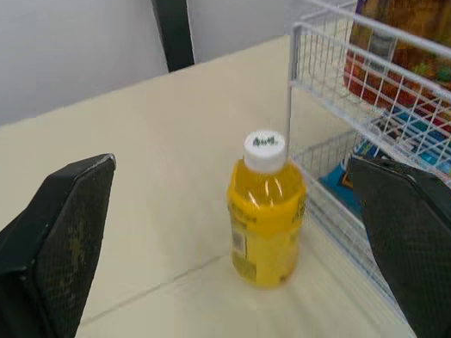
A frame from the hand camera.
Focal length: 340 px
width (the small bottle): 5.7 centimeters
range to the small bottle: 24.2 centimeters
